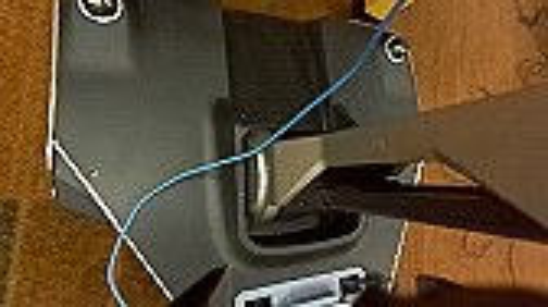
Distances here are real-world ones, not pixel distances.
Straight-line distance, the spot at (148, 171) to the spot at (14, 174)?
406 millimetres
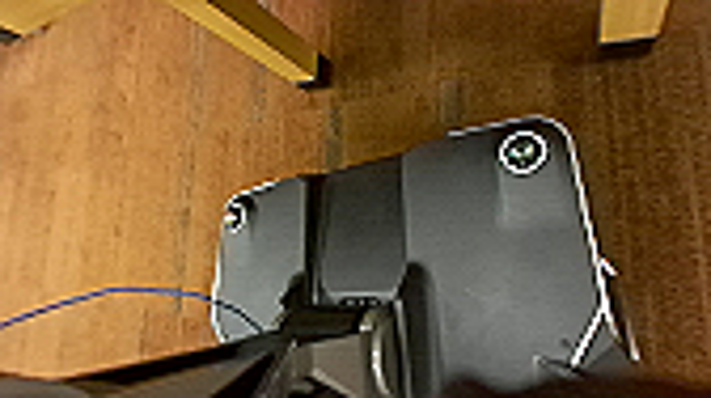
Straight-line distance, the spot at (230, 95) to the spot at (603, 294)?
1178 millimetres
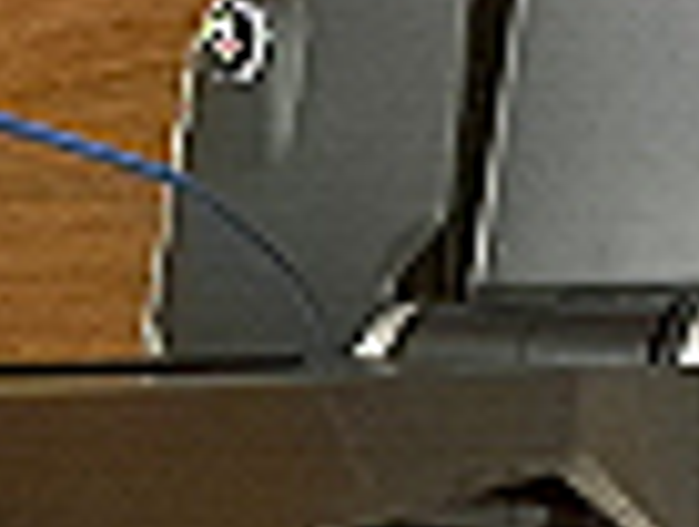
Straight-line distance, the spot at (501, 207) to the spot at (673, 136)?
105 millimetres
